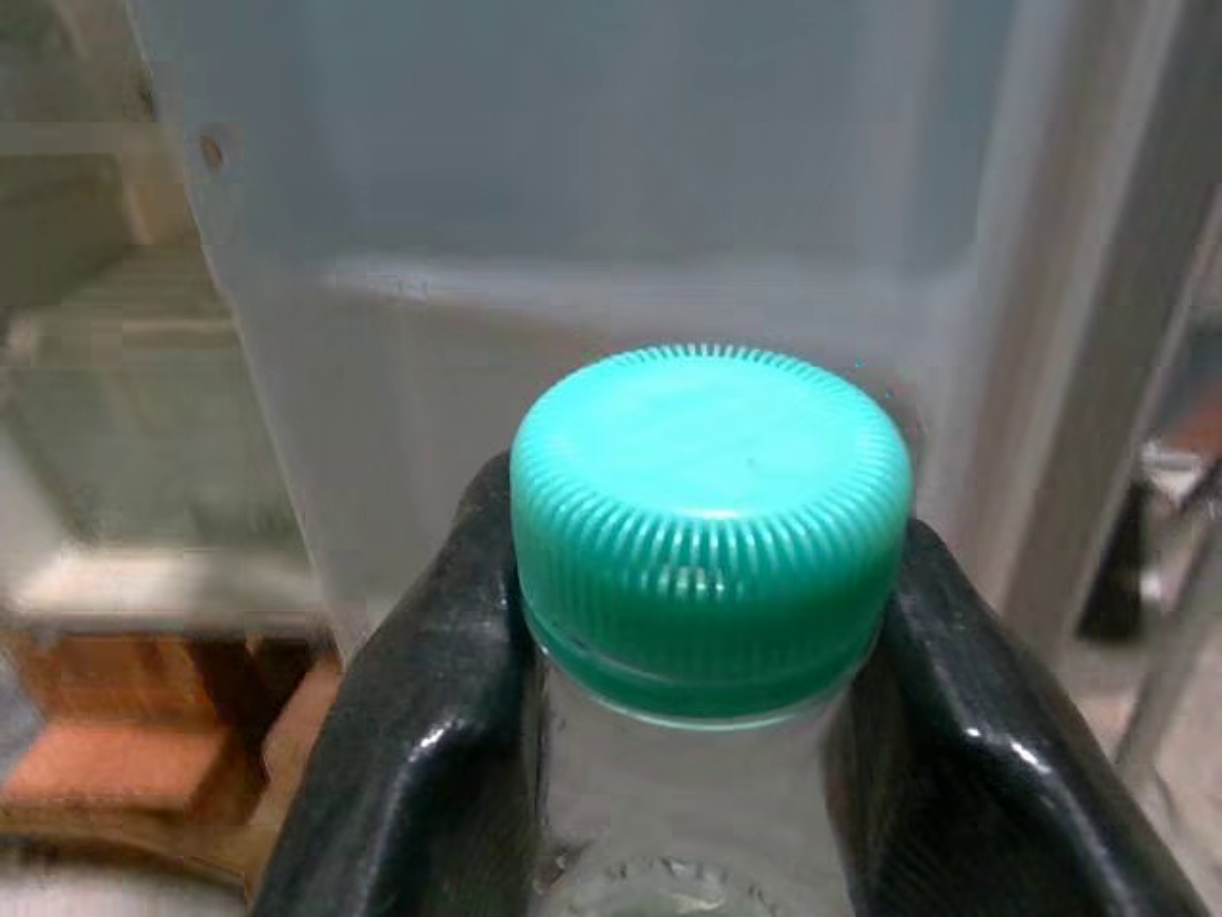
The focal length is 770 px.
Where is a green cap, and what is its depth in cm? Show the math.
Pixel: (711, 495)
Edge pixels: (514, 532), (904, 532)
Apparent size = 904 − 514 = 390 px
Physical size ≈ 3.2 cm
Distance = focal length × physical size ÷ apparent size = 770 × 3.2 ÷ 390 = 6.3 cm
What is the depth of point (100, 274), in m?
0.799
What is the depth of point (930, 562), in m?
0.068
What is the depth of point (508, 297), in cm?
31.7
